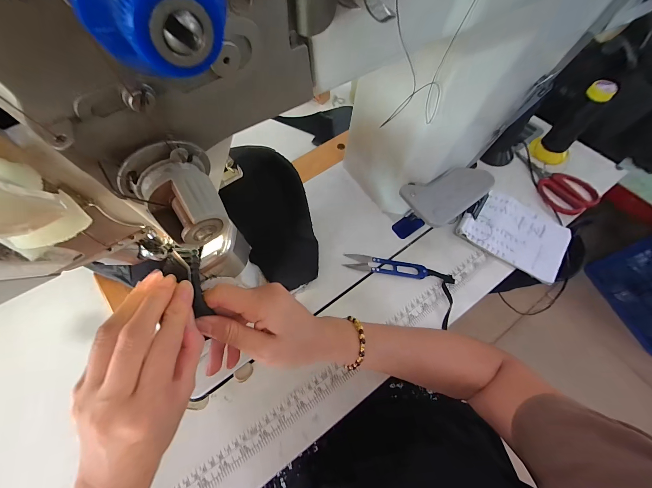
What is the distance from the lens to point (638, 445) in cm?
18.2

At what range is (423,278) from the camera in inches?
15.79

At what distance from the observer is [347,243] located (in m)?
0.425

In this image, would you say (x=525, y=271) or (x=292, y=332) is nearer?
(x=292, y=332)

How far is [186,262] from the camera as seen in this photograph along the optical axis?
0.206 m

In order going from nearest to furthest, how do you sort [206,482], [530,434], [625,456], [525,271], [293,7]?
[293,7], [625,456], [530,434], [206,482], [525,271]

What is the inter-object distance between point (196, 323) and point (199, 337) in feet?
0.038

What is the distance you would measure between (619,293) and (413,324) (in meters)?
2.309

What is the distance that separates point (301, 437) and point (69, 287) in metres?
0.475

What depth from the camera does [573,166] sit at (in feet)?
1.755

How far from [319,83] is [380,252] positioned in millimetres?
333

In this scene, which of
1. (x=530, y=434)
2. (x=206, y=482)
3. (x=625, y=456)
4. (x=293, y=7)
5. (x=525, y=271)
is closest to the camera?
(x=293, y=7)

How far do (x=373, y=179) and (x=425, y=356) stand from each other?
24.6 cm

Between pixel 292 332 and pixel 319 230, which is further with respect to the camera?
pixel 319 230

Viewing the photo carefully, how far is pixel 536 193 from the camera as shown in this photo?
46.7cm

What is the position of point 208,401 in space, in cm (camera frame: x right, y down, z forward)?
(-14.6, 19.7, 34.7)

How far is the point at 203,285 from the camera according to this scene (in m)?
0.234

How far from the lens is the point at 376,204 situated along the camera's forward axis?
1.485 ft

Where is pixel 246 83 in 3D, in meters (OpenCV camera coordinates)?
(-0.026, -0.052, 0.090)

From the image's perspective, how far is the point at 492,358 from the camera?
295 millimetres

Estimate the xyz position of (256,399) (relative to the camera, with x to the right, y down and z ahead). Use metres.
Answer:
(-0.085, 0.192, 0.345)

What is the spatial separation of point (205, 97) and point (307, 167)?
0.406m

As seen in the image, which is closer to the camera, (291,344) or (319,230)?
(291,344)
